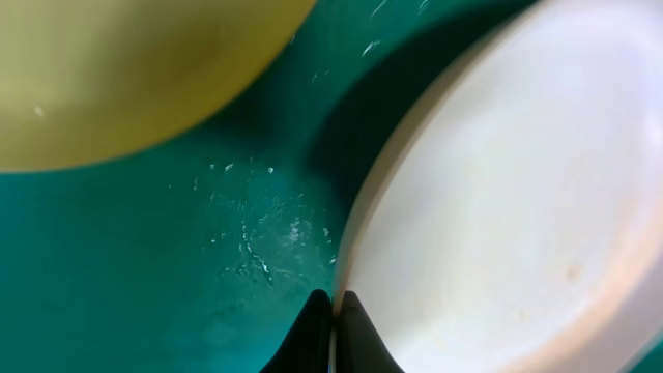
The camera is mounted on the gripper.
Operator: camera-to-surface at x=91, y=345 minus camera-to-surface at x=390, y=93? (in centimeters) No need to be exact. Just the number.
Robot: 2
Operator: distance camera the surface at x=282, y=211
(in centimeters) No need to be exact. Just the number.
Robot: 13
Operator: The surface at x=419, y=349: less than 7.5 cm from camera? Answer yes or no.
Robot: No.
